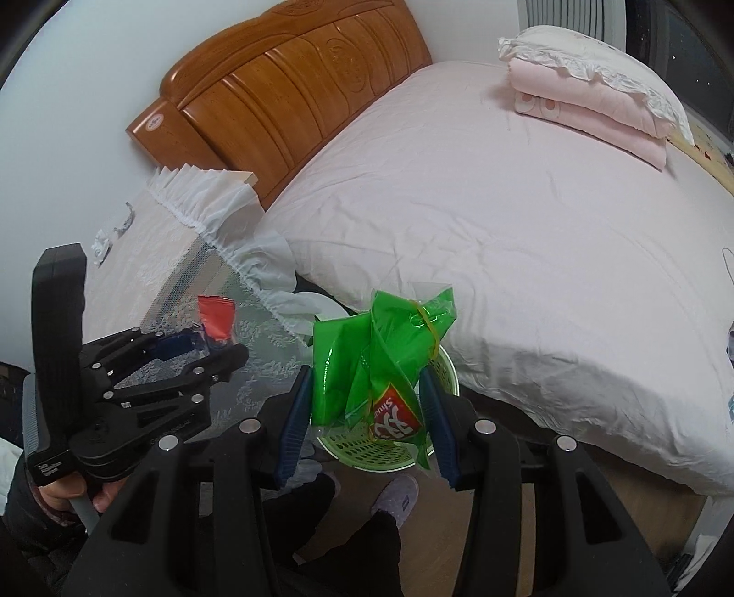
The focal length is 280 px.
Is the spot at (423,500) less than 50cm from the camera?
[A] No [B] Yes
[A]
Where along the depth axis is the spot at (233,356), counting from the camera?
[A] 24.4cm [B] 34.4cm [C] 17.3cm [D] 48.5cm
[C]
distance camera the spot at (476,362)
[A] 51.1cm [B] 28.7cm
[A]
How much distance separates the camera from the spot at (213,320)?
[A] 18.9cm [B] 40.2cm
[A]
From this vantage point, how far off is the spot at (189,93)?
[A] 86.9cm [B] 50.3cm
[B]
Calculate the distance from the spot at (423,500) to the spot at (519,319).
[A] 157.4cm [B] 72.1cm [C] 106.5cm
[B]
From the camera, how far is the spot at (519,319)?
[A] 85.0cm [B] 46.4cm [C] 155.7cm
[B]
